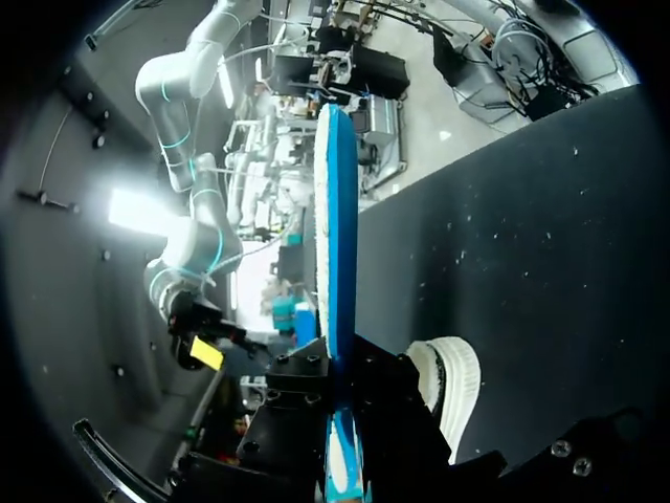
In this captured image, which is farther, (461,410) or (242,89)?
(242,89)

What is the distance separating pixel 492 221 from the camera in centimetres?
15.7

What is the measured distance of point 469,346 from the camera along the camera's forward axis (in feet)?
0.566

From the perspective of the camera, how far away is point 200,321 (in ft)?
0.858

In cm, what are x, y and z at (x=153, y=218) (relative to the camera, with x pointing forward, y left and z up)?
(179.9, 211.4, 43.8)

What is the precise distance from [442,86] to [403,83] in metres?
0.570

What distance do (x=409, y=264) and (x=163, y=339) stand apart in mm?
4235

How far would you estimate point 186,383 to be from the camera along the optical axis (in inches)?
113.26

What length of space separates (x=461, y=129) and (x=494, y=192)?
122.3 centimetres

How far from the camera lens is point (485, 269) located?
16.6 cm

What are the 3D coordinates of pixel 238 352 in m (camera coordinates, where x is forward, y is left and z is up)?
(1.644, 0.889, -0.824)

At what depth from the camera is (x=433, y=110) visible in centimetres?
121.4

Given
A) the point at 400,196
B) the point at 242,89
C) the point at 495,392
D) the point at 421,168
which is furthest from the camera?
the point at 242,89

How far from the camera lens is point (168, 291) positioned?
0.937ft

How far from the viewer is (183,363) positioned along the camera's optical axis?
24.8 centimetres

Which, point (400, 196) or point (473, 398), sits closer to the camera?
point (473, 398)

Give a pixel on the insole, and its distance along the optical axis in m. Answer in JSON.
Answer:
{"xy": [335, 232], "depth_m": 0.075}

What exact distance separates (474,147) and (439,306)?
1.113 meters
